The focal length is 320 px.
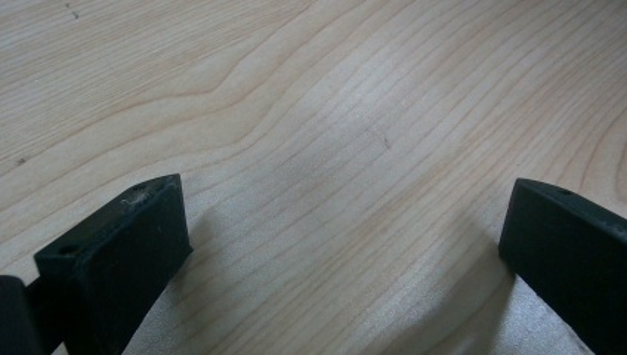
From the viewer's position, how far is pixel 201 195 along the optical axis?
0.102 meters

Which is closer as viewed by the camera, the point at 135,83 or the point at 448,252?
the point at 448,252

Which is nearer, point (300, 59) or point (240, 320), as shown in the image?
point (240, 320)

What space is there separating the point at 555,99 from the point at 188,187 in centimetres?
13.5

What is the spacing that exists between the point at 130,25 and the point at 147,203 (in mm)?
103

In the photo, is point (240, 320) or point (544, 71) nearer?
point (240, 320)

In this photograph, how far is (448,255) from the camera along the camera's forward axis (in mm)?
95

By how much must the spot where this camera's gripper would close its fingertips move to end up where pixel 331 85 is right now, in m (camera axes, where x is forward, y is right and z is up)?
(0.007, -0.003, 0.042)

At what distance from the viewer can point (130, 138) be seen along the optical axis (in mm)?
111

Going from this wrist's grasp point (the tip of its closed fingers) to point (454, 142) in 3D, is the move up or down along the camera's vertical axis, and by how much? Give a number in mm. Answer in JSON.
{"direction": "up", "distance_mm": 20}

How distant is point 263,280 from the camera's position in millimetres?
91

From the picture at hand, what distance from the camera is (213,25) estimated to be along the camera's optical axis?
13.4 centimetres

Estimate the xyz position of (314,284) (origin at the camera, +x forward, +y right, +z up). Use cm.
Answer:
(9.1, 0.0, -3.0)

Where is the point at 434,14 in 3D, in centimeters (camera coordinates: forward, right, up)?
(13.8, 5.2, 7.1)

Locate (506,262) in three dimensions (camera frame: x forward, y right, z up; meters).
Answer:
(0.094, 0.057, -0.025)

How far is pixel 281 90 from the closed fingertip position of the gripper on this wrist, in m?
0.046

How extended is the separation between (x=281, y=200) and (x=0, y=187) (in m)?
0.091

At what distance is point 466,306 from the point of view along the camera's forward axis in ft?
0.291

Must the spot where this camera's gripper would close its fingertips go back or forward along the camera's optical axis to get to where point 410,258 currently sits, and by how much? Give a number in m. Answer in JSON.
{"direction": "back", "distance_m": 0.019}

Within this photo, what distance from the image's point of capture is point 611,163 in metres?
0.108

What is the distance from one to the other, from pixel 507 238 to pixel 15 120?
0.540 feet

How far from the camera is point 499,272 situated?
9.3cm

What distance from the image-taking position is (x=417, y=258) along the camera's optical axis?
0.094 metres

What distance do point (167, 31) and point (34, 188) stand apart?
0.251 feet

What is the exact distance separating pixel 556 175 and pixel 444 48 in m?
0.063
